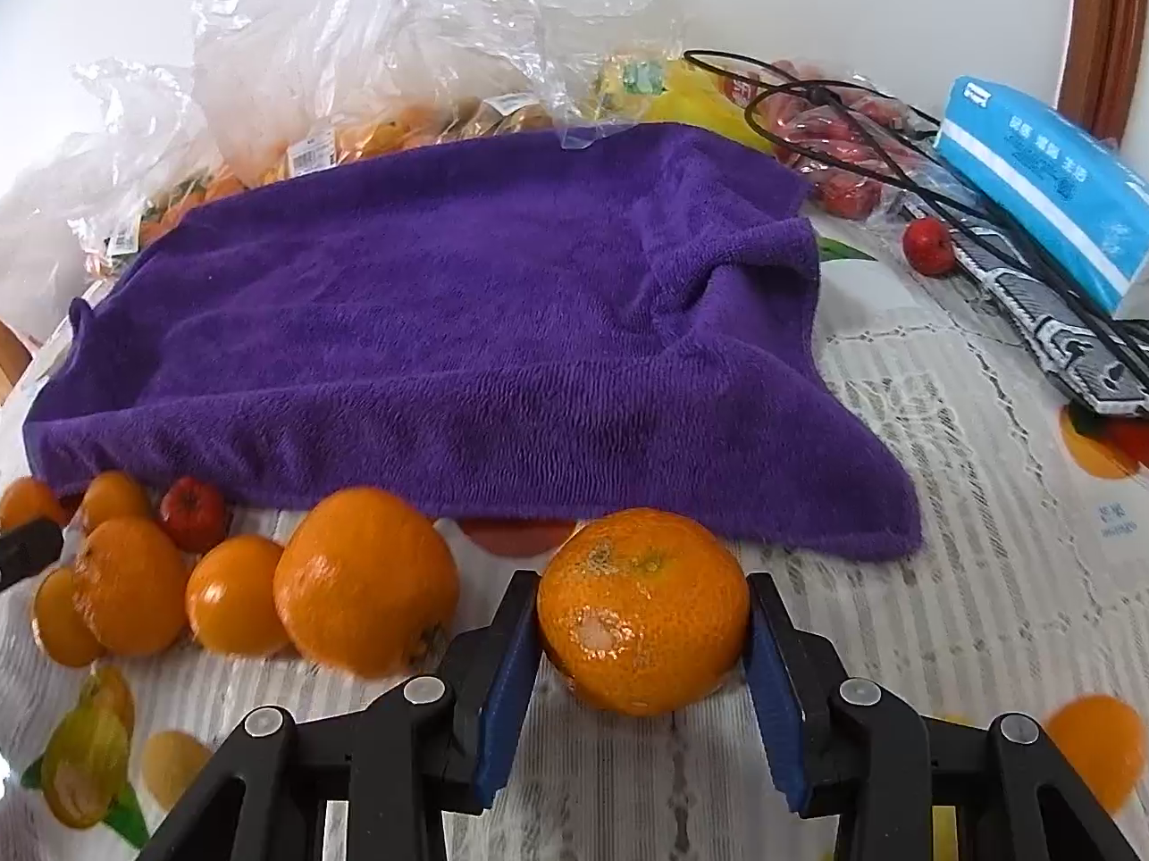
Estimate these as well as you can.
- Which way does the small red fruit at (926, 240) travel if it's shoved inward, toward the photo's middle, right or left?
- Left.
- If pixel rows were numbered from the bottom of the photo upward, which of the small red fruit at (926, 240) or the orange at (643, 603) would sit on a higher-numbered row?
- The small red fruit.
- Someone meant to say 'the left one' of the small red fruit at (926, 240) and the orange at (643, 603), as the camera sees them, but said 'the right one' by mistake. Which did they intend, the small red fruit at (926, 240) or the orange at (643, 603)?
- The orange.
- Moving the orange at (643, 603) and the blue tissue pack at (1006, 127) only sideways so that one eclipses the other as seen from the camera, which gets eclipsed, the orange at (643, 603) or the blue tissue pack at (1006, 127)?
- The blue tissue pack.
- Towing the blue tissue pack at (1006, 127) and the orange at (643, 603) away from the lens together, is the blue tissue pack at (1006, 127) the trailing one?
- No.
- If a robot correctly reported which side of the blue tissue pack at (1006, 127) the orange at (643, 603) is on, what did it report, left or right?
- Left.
